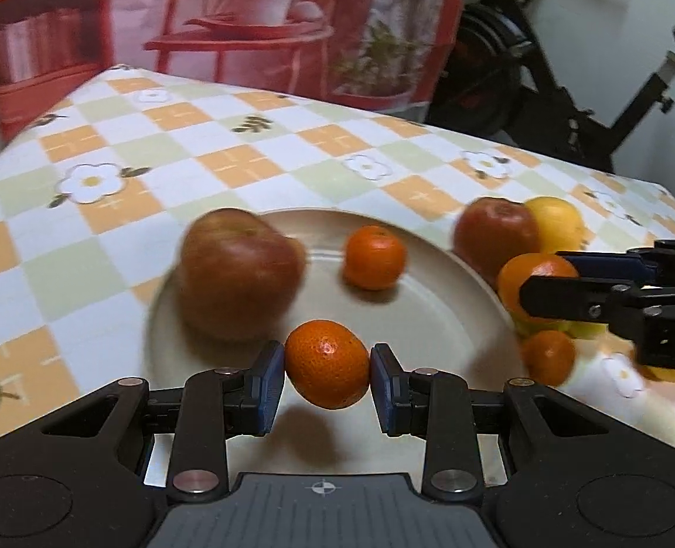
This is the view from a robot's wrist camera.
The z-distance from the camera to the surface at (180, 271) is 20 centimeters.
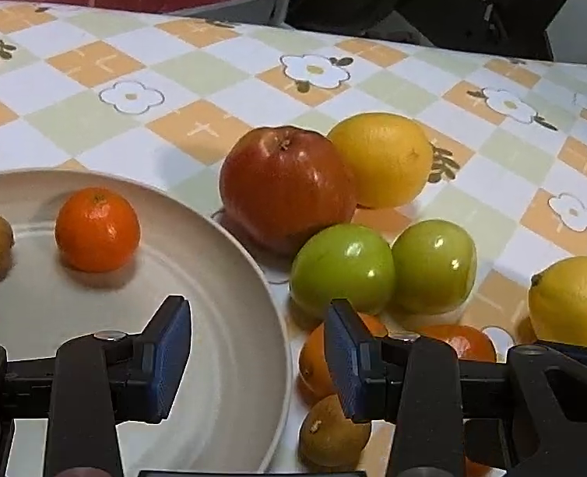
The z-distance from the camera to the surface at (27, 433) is 20 centimeters.
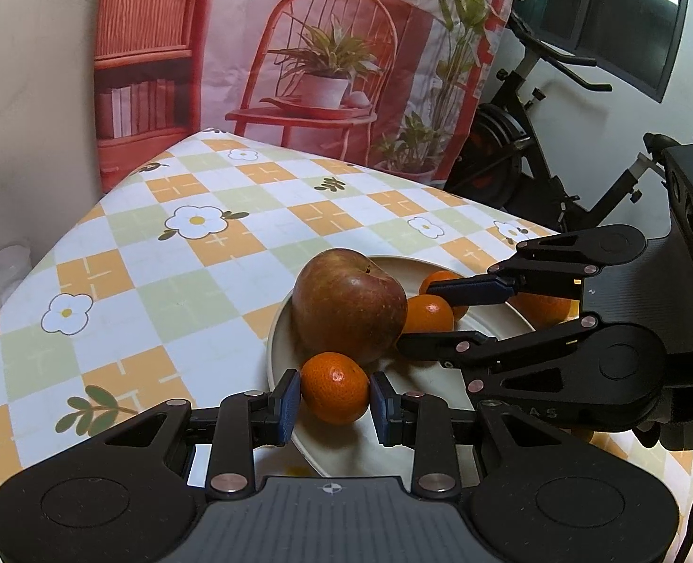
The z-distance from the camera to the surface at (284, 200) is 35 centimeters.
